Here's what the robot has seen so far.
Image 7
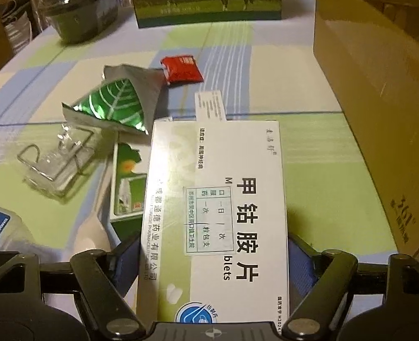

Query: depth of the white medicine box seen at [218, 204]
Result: 13.6 centimetres.
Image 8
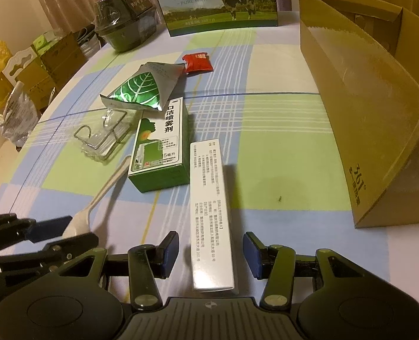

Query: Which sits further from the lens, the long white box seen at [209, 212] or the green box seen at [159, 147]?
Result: The green box.
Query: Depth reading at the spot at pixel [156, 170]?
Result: 20.0 centimetres.
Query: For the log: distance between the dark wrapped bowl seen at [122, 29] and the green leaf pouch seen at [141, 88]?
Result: 34.0 centimetres.
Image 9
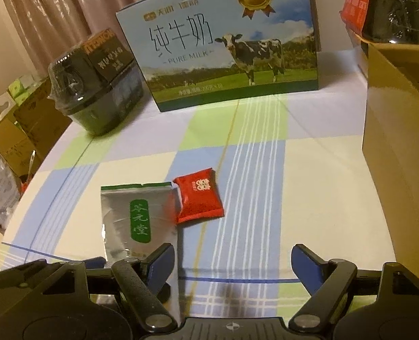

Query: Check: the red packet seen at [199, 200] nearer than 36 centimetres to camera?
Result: Yes.
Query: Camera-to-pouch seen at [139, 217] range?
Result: 22.8 centimetres.
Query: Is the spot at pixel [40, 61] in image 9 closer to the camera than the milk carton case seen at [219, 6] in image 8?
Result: No.
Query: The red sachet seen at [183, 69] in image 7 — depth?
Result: 37.9 centimetres.
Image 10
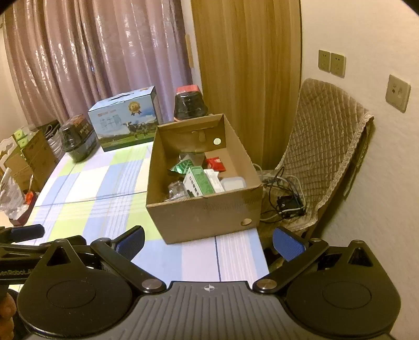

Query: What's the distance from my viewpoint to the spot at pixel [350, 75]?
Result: 48.7 centimetres.
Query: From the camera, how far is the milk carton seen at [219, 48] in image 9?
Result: 33.6 centimetres.
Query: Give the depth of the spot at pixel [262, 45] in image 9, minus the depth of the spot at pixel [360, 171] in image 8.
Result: 17.3 centimetres.
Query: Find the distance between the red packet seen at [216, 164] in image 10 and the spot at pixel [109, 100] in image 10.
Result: 52.2 centimetres.
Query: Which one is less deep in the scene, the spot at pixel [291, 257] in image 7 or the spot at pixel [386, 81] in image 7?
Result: The spot at pixel [291, 257] in image 7.
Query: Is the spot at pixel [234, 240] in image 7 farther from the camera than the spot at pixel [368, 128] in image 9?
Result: No.
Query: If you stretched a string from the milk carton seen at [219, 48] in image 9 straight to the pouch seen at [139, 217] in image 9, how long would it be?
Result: 25.7 centimetres.
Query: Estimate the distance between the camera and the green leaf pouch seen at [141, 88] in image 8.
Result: 25.2 centimetres.
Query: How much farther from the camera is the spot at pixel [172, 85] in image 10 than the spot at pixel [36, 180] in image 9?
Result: 104.6 centimetres.
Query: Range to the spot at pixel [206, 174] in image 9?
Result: 27.6 centimetres.
